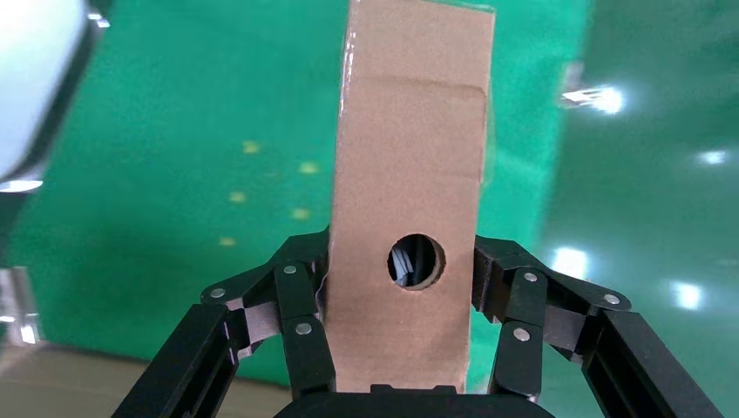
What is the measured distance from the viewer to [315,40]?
486mm

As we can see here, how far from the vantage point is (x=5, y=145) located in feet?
1.293

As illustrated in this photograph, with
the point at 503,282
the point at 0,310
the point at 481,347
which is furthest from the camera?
the point at 481,347

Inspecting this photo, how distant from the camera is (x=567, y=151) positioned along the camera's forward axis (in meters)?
0.580

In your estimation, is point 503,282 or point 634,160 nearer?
point 503,282

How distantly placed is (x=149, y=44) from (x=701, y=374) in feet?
3.076

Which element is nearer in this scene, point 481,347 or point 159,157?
point 159,157

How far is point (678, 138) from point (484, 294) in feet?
2.305

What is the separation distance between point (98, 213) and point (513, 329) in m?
0.462

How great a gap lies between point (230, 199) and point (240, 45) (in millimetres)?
189

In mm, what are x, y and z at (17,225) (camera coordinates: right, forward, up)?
(-368, 391, -13)

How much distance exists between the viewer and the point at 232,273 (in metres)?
0.446

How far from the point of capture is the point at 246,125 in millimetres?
459

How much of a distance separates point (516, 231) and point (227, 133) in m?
0.415

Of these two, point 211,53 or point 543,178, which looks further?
point 543,178

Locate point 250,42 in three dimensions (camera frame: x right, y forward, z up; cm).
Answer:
(-14.9, 46.5, 21.1)

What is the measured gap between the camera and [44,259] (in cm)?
39.5

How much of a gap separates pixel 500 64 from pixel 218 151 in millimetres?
413

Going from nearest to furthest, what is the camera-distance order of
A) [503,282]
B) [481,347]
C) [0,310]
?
[503,282] → [0,310] → [481,347]

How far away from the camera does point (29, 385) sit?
1.136 feet

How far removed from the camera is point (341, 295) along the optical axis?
0.419ft

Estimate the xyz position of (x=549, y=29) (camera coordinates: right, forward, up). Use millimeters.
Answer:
(272, 578, 283)

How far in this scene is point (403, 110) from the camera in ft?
0.416
